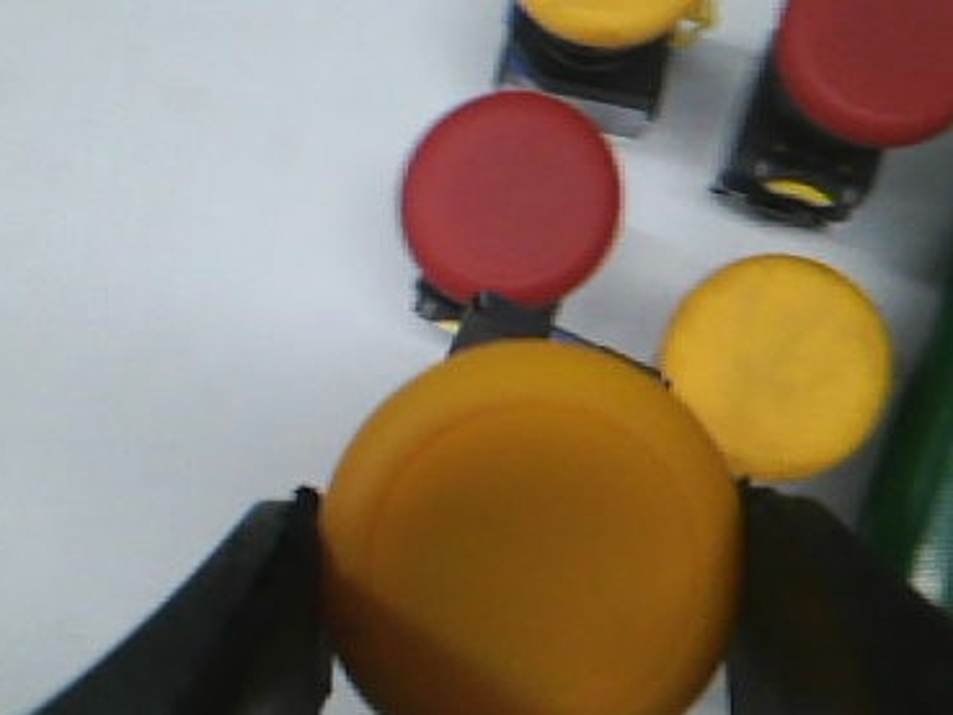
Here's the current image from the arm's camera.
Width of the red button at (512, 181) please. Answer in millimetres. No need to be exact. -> 36 mm.
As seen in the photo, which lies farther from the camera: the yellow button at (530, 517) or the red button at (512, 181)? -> The red button.
